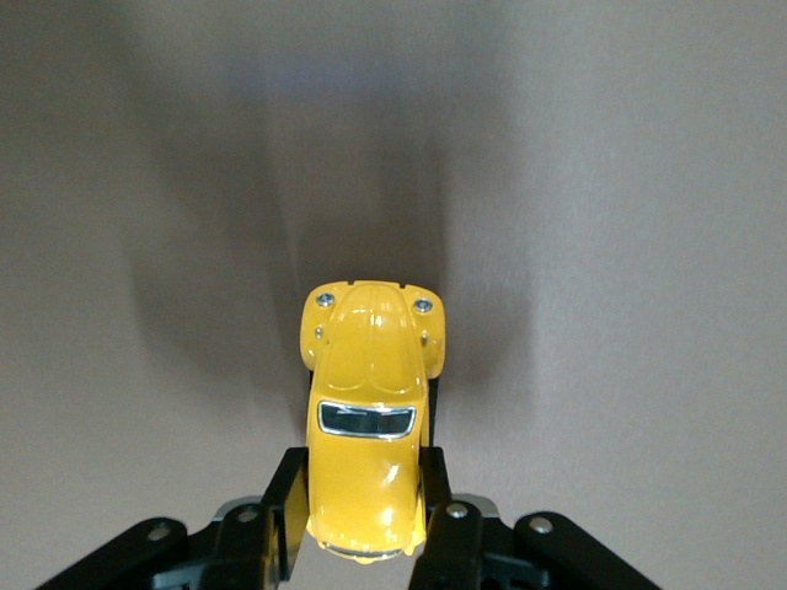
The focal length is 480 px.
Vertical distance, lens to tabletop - 15.6 cm.
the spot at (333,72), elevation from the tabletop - 0.0 cm.
